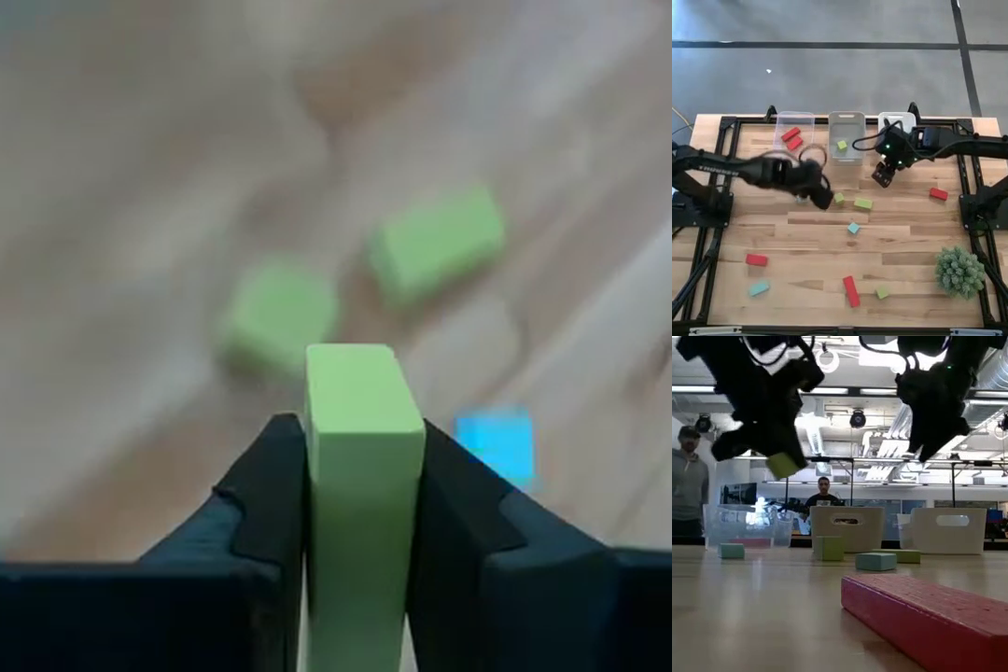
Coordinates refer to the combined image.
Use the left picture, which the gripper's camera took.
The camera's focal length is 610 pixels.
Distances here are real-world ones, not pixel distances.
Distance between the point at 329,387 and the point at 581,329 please About 24.8 cm
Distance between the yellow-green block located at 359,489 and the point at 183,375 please About 14.6 cm
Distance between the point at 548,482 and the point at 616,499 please About 4.5 cm
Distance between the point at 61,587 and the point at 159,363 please About 18.6 cm
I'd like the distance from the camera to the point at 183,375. About 21.6 cm
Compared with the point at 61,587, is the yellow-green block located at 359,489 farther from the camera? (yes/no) Yes
